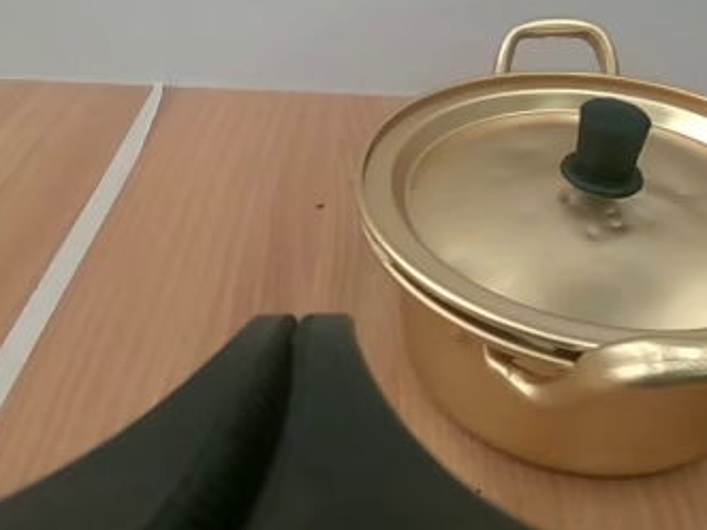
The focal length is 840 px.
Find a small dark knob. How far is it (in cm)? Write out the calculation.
Pixel: (611, 129)
Edge pixels: (599, 196), (613, 98)
Apparent span = √((613 − 599)² + (196 − 98)²) = 99 px
Real span ≈ 3.4 cm
Distance = focal length × real span ÷ apparent span = 840 × 3.4 ÷ 99 = 28.8 cm
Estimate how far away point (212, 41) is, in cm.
48.9
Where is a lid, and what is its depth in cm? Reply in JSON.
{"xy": [584, 210], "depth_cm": 27.1}
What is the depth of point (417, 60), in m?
0.49
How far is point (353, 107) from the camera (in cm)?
49.3
